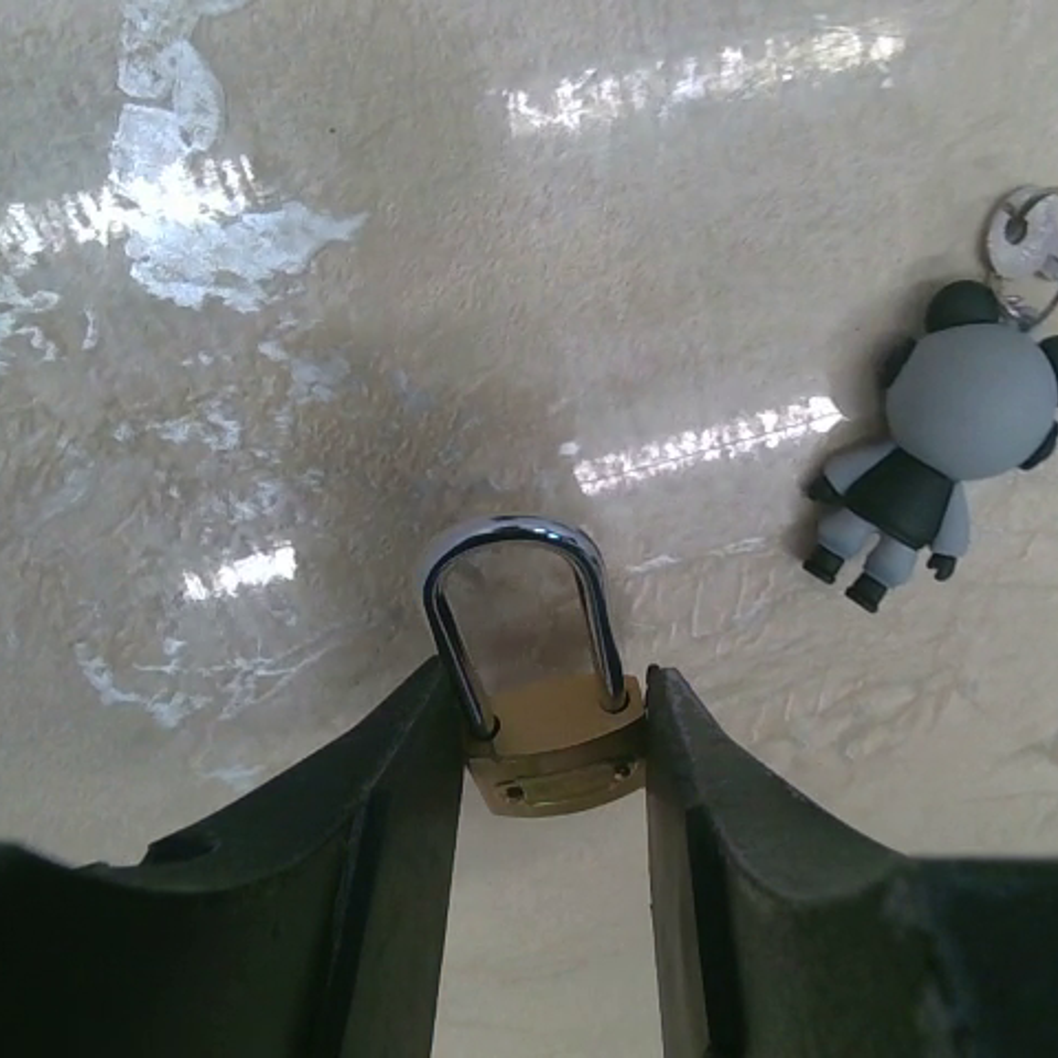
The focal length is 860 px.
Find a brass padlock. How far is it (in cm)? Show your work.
Location: (556, 748)
Edge pixels: (497, 518), (576, 810)
Size in pixels = √((576 − 497)² + (810 − 518)²) = 302 px
True size ≈ 5.1 cm
Distance = focal length × true size ÷ size in pixels = 860 × 5.1 ÷ 302 = 14.5 cm
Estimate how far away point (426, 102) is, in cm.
12.3
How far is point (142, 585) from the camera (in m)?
0.143
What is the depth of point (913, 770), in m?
0.196
